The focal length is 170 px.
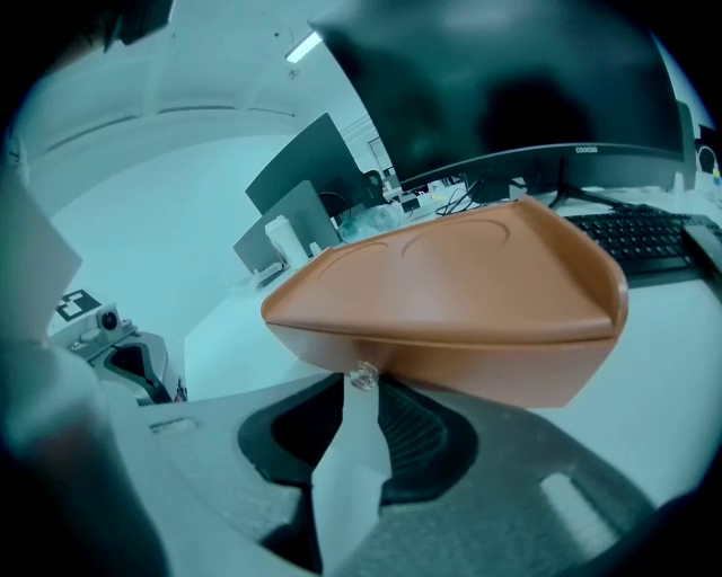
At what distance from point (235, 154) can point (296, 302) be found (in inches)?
109.92

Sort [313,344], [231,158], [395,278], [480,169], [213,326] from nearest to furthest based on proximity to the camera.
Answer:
1. [395,278]
2. [313,344]
3. [480,169]
4. [213,326]
5. [231,158]

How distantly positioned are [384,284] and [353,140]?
3942 mm

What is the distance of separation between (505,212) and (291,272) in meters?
0.694

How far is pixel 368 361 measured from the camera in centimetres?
11.7

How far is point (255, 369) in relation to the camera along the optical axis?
0.229 metres

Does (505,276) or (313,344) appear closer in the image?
(505,276)

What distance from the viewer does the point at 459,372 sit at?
0.244 ft

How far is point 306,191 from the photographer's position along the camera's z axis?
1.652 feet

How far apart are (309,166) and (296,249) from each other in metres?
0.370

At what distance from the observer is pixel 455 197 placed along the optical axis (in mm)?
514

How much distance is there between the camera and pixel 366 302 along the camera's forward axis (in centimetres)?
10.6

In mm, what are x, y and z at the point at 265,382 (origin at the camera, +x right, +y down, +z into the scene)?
(-131, 128, 195)

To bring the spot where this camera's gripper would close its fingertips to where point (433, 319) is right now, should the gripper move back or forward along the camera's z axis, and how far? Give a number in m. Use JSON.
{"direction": "back", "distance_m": 0.035}

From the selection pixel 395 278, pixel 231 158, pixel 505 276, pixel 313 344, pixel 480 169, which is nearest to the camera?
pixel 505 276

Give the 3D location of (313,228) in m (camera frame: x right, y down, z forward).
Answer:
(-0.180, -0.219, 0.591)

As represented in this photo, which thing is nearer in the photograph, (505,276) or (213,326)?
(505,276)

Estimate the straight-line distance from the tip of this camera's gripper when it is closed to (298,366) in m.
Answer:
0.122

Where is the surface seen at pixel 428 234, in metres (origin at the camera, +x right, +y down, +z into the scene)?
(0.061, -0.050, 0.150)

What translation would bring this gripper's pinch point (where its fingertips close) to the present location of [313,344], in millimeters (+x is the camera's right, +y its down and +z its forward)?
(-34, -6, 29)

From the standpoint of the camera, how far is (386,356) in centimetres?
9.7

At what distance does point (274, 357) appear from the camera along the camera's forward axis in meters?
0.234

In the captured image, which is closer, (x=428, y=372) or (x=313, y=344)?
(x=428, y=372)

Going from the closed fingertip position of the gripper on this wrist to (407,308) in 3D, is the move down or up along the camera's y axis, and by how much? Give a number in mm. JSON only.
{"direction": "up", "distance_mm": 43}

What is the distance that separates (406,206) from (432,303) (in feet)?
1.550

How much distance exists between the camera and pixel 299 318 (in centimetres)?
12.9

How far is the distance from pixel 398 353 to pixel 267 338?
28.5cm
